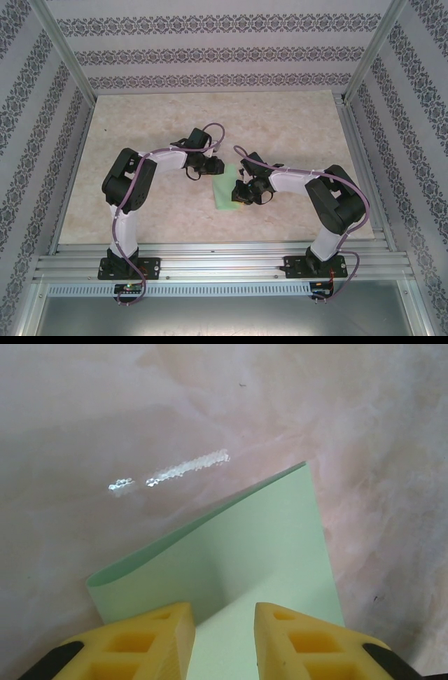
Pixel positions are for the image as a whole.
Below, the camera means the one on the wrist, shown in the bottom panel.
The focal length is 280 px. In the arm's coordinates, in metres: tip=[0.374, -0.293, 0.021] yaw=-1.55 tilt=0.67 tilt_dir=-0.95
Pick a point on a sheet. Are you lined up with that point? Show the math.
Sheet: at (266, 540)
Where the gripper would land, going straight down: (212, 608)
Gap right in the picture ≈ 0.024 m
Gap up in the picture ≈ 0.022 m
Picture right, in the arm's axes = (cos(yaw), sin(yaw)) = (cos(-1.55), sin(-1.55)) = (0.021, -1.000)
Picture up, in the arm's axes = (-sin(yaw), cos(yaw)) = (1.000, 0.021)
Move = gap right * picture right + gap up * picture up = 0.024 * (0.021, -1.000) + 0.022 * (1.000, 0.021) = (0.023, -0.024) m
New position = tip + move = (0.374, -0.293) + (0.023, -0.024) = (0.397, -0.317) m
Length of the move = sqrt(0.023^2 + (-0.024)^2) = 0.033 m
Lined up (within 0.02 m)? 0.033 >= 0.02, so no
